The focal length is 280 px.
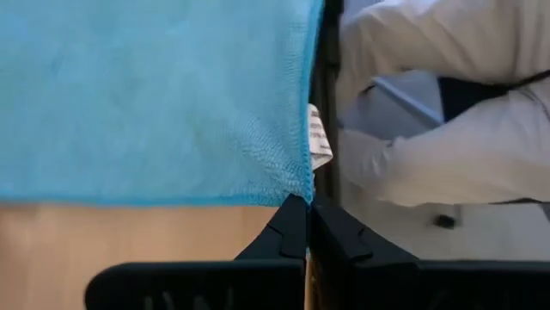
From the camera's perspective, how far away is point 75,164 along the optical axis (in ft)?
0.60

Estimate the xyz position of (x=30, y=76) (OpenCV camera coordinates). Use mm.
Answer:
(-170, -56, 190)

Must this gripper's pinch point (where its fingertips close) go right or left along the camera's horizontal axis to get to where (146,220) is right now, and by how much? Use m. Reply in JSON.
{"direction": "left", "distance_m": 0.105}

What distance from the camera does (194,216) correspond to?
20.5 centimetres

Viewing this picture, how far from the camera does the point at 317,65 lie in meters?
0.24

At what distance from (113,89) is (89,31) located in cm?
5.0

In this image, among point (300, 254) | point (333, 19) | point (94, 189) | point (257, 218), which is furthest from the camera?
point (333, 19)

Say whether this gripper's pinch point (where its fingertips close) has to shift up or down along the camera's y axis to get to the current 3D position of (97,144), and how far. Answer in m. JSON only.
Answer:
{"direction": "up", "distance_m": 0.028}

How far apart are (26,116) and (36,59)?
4.1 centimetres

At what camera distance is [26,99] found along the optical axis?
0.19m

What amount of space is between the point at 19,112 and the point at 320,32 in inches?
9.14

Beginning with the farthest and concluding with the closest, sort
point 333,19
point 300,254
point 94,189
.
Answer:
point 333,19 > point 94,189 > point 300,254

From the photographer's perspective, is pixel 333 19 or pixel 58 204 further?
pixel 333 19

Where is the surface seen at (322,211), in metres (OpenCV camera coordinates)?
(0.014, 0.016, 0.083)

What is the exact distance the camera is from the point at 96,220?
0.641 feet

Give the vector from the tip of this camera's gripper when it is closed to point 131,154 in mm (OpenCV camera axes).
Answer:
(-106, -21, 72)

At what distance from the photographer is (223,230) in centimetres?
20.6

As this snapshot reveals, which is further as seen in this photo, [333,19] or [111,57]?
[333,19]

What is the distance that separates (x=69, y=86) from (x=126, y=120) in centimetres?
5.0

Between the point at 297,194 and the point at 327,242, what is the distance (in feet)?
0.11

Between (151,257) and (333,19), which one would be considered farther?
(333,19)

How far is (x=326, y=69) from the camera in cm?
23.7

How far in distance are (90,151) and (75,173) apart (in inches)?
0.66

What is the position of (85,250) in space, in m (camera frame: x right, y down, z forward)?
(-0.133, 0.064, 0.191)

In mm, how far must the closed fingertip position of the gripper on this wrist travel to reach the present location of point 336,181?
120

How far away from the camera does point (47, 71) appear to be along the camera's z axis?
0.630ft

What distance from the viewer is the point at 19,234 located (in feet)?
0.61
